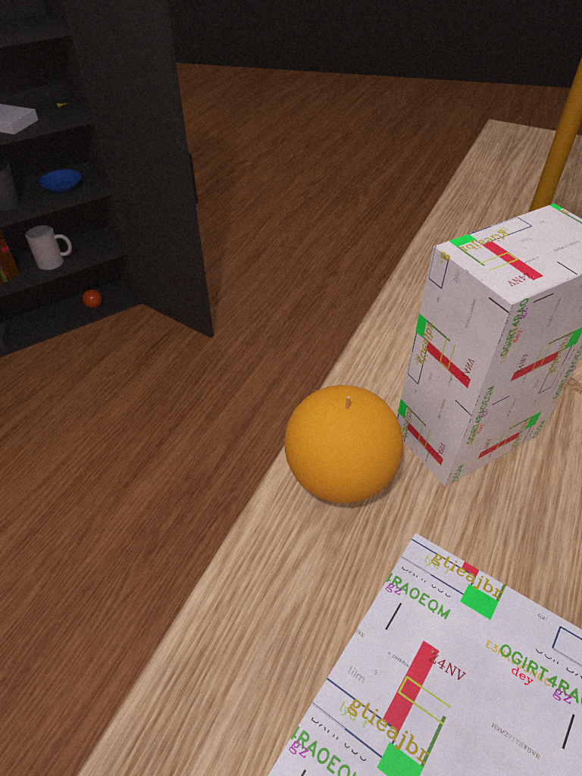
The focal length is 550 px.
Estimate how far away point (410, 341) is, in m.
0.513
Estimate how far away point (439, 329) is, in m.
0.341
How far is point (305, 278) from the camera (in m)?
1.854
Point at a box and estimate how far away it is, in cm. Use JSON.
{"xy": [493, 341], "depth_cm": 30.2}
